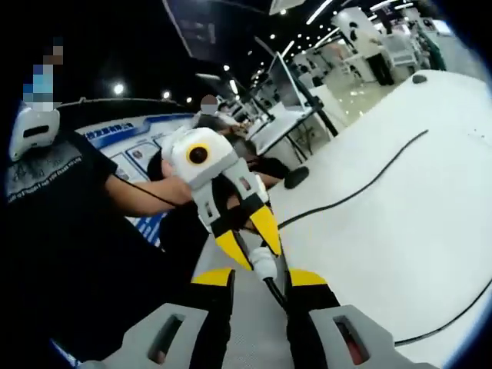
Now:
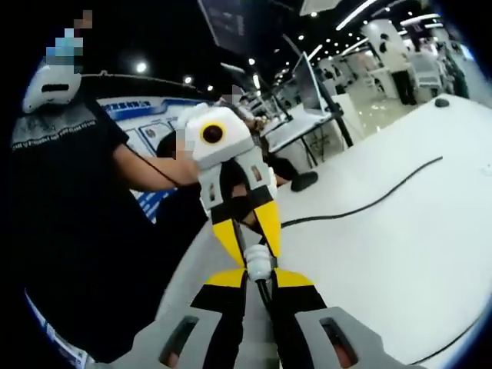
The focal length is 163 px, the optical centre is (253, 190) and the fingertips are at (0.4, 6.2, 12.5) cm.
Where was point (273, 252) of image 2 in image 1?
[274, 251]
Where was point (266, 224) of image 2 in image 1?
[262, 228]
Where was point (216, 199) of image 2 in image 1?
[213, 214]
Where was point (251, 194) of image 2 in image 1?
[244, 203]
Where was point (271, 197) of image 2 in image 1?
[263, 203]
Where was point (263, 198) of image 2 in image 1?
[255, 205]
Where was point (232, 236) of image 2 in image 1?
[235, 245]
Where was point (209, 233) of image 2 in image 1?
[213, 246]
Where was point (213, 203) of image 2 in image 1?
[211, 218]
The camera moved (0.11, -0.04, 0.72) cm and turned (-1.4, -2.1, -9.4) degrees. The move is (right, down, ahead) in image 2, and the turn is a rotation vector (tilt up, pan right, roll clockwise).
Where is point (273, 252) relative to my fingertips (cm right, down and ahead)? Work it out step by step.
In image 1: (274, 251)
Lens distortion: small
Corrected for the turn = (274, 251) rotated by (1.4, 2.1, 9.4) degrees = (270, 250)
Shift in x = 270 − 273 = -3 px, too small to triangulate
Depth by eye ≈ 14.2 cm
Right of the camera ≈ 1.9 cm
Down from the camera ≈ 5.7 cm
From the fingertips = (right, down, depth) − fingertips = (1.9, 5.7, 14.2) − (0.4, 6.2, 12.5) = (1.5, -0.5, 1.7) cm
Between the fingers? no
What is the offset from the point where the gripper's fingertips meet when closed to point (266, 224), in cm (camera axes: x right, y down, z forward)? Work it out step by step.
In image 1: (262, 228)
Lens distortion: small
Corrected for the turn = (262, 228) rotated by (1.4, 2.1, 9.4) degrees = (262, 225)
Shift in x = 262 − 266 = -4 px, too small to triangulate
Depth by eye ≈ 15.1 cm
Right of the camera = (x − centre x) × depth / focal length = (266 − 253) × 15.1 / 163 = 1.2 cm
Down from the camera = (y − centre y) × depth / focal length = (224 − 190) × 15.1 / 163 = 3.1 cm
From the fingertips = (right, down, depth) − fingertips = (1.2, 3.1, 15.1) − (0.4, 6.2, 12.5) = (0.8, -3.1, 2.6) cm
Between the fingers? no
